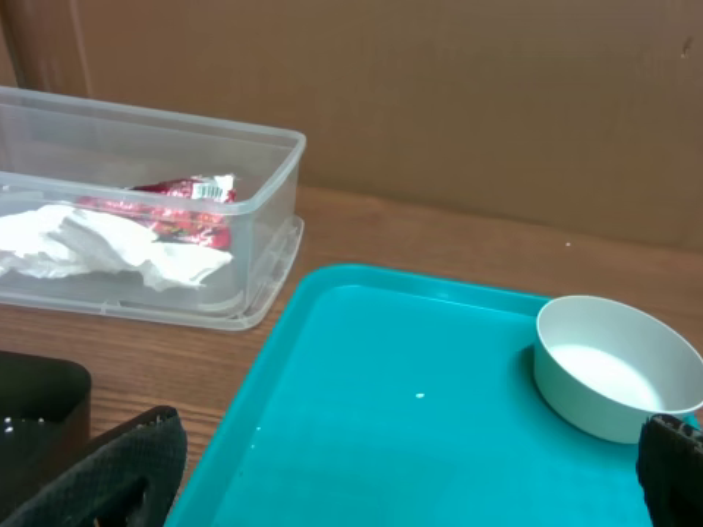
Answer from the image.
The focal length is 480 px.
Relative to the gripper, how far over to the left or right is the tray at <391, 429> (millimetres)?
14 mm to the left

What is the distance that the fingertips are from the white napkin at <59, 240>?
A. 638 mm
B. 349 mm
B

What's the left-right separation from the fingertips to the red snack wrapper?
A. 158 mm to the right
B. 158 mm to the left
B

how much further forward from the gripper tips to the tray at <391, 429>
A. 152 mm
B. 35 mm
C. 17 mm
D. 73 mm
A

